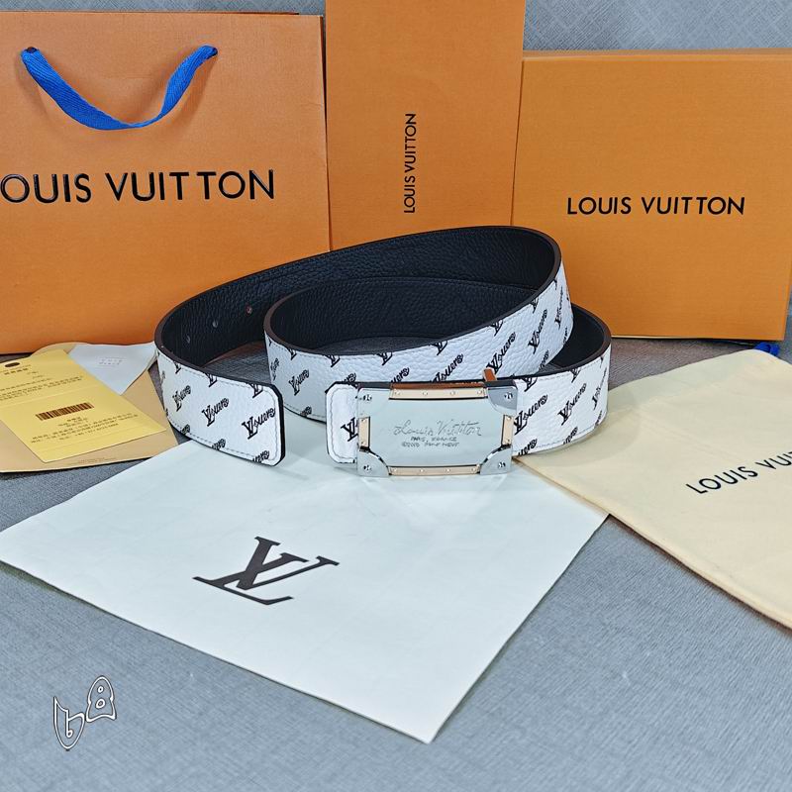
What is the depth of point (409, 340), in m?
0.501
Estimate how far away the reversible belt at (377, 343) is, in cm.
53.9
